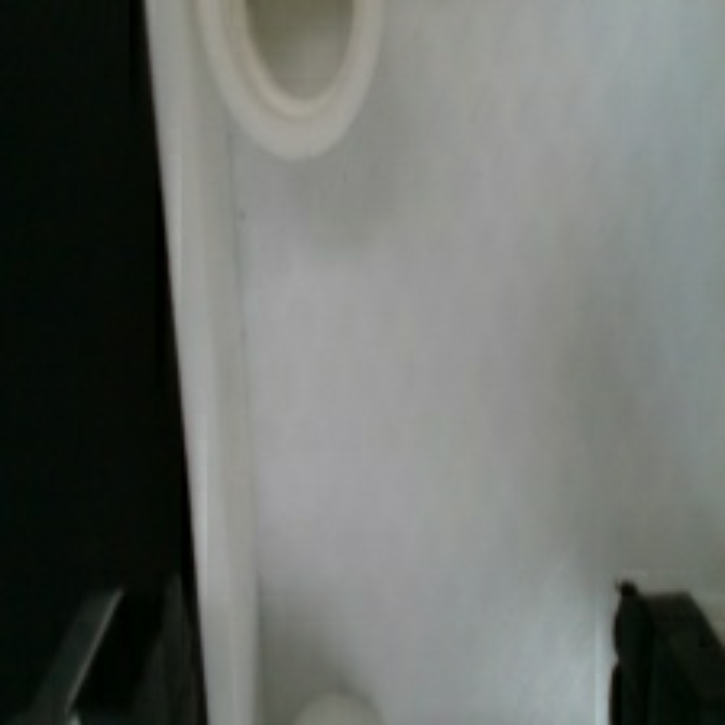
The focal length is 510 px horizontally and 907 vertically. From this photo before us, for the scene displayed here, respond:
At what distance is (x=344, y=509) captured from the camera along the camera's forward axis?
0.434ft

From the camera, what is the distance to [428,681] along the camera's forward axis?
0.460 feet

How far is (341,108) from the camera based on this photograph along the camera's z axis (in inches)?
3.67

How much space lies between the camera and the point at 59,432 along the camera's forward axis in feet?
0.426

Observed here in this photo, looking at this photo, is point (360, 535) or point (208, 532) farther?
point (360, 535)

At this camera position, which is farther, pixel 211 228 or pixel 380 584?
pixel 380 584

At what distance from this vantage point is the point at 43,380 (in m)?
0.128

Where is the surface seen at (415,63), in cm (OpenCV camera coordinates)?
(1.1, -3.7, 11.5)

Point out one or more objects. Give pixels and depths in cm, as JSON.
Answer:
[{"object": "round socket", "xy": [292, 66], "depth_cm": 11.4}, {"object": "slab", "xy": [454, 390], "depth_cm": 12.7}]

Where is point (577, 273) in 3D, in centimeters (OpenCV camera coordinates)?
(5.0, -1.1, 12.3)

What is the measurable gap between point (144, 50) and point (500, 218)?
0.084 metres

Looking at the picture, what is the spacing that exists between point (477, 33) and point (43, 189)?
0.103 m

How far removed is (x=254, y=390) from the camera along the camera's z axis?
0.417 ft

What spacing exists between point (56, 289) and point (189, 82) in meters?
0.053

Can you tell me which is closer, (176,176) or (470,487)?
(176,176)

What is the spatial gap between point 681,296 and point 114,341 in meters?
0.138

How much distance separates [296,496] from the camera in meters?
0.132

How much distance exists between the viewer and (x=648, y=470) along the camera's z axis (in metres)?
0.131
